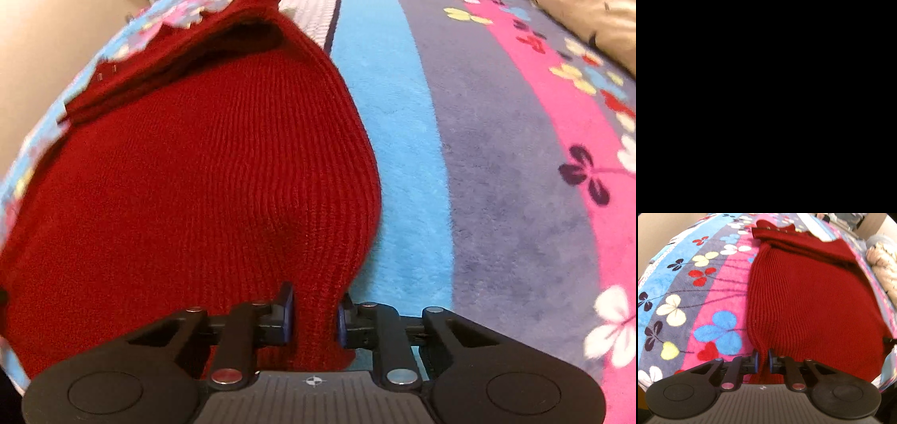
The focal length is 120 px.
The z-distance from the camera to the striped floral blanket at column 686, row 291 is 195 millimetres.
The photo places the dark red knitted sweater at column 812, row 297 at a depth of 245 millimetres.
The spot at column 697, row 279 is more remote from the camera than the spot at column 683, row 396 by 169 millimetres.
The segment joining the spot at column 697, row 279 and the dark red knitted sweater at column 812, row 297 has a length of 250 millimetres.
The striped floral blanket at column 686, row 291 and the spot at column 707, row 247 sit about 168 millimetres from each other.
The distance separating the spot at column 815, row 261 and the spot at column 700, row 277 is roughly 329 millimetres.
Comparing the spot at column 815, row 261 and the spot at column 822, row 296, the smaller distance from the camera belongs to the spot at column 822, row 296.
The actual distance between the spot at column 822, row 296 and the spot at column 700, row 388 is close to 280 millimetres.
